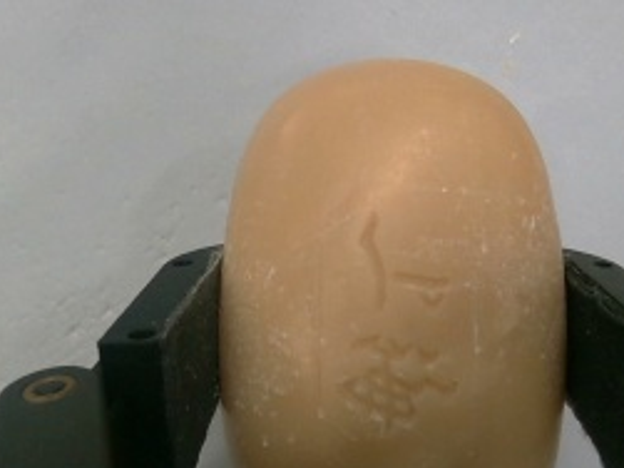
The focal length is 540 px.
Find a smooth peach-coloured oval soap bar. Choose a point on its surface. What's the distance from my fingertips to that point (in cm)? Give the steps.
Where the fingertips would meet: pixel (377, 275), depth ~ 10.8 cm
Smooth peach-coloured oval soap bar: pixel (394, 302), depth ~ 7.8 cm
Forward = object depth - fingertip depth = 7.8 - 10.8 = -3.0 cm
Right of the fingertips ~ 0.1 cm
Down from the fingertips ~ 0.5 cm
Straight-line distance = sqrt(forward**2 + right**2 + down**2) = sqrt((-3.0)**2 + 0.1**2 + 0.5**2) = 3.0 cm
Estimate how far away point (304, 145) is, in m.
0.087
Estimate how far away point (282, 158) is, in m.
0.088
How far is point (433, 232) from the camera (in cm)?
8.0
